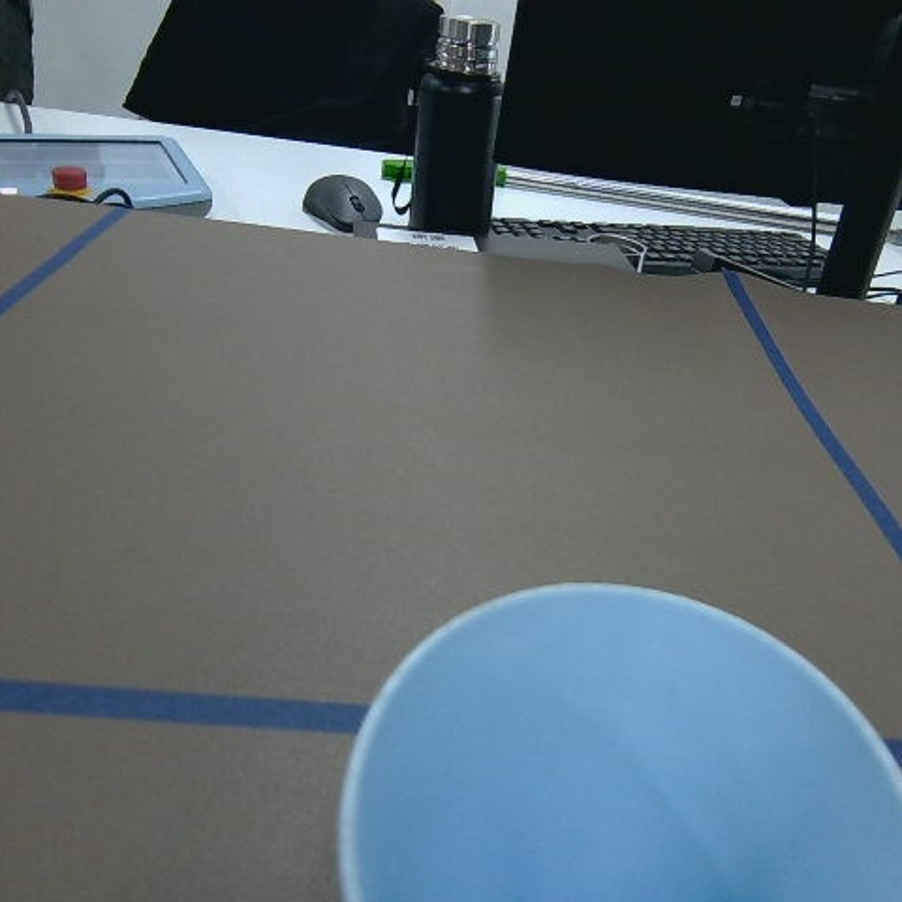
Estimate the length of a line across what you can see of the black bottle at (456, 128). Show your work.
Real span ≈ 6.2 cm
Opposite edges: (418, 125), (497, 133)
Span in the image = sqrt((497 - 418)^2 + (133 - 125)^2) = 79 px
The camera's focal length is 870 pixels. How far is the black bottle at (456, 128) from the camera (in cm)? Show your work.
Depth = focal length * real span / span in the image = 870 * 6.2 / 79 = 68.3 cm
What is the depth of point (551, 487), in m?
0.34
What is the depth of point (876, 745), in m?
0.17
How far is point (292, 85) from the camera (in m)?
1.36
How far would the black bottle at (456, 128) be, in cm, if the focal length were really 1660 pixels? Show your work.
Depth = focal length * real span / span in the image = 1660 * 6.2 / 79 = 130.3 cm
